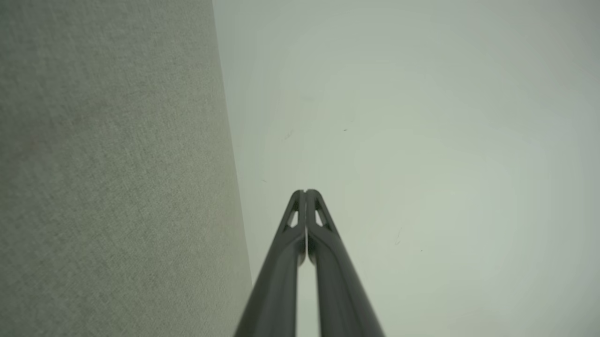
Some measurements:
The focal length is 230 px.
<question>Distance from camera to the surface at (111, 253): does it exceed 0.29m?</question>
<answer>no</answer>
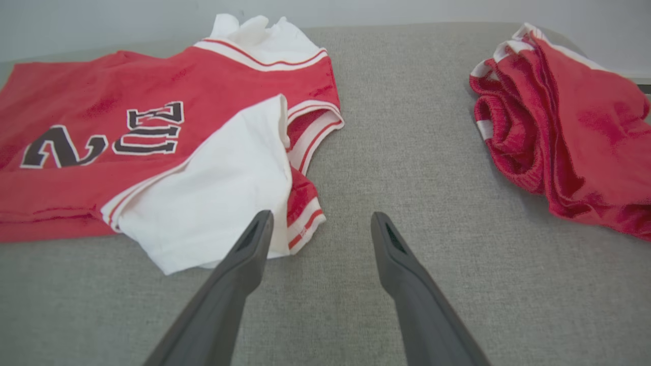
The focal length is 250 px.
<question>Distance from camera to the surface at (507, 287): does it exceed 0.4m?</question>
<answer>no</answer>
